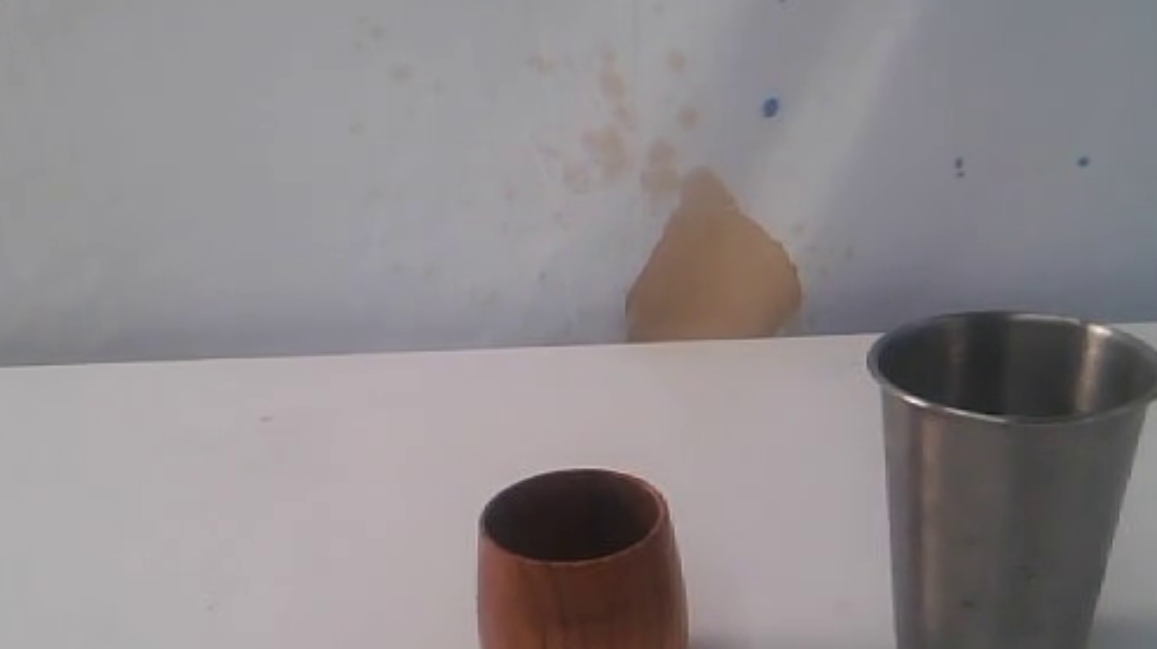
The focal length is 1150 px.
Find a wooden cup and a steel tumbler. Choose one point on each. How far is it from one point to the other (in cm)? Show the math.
Wooden cup: pixel (582, 591), depth ≈ 38.3 cm
Steel tumbler: pixel (1017, 521), depth ≈ 35.2 cm
Difference in the image plane ≈ 13.3 cm
Depth difference = 38.3 - 35.2 = 3.1 cm
Straight-line distance = √(difference in the image plane² + depth difference²) = √(13.3² + 3.1²) = 13.7 cm
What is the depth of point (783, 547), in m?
0.52
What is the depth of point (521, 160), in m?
0.75
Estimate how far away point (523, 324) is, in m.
0.80
